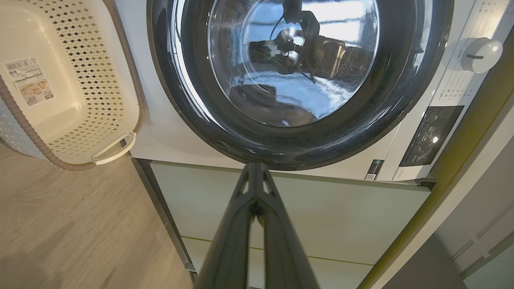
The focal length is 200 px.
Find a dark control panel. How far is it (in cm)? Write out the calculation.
Position in the image: (431, 134)
Edges: (413, 166), (446, 106)
Size in pixels = sqrt((446 - 413)^2 + (166 - 106)^2) = 68 px
True size ≈ 14.5 cm
Depth = focal length * true size / size in pixels = 200 * 14.5 / 68 = 42.6 cm
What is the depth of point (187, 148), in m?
0.519
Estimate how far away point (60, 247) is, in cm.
41.0
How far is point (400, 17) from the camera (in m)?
0.285
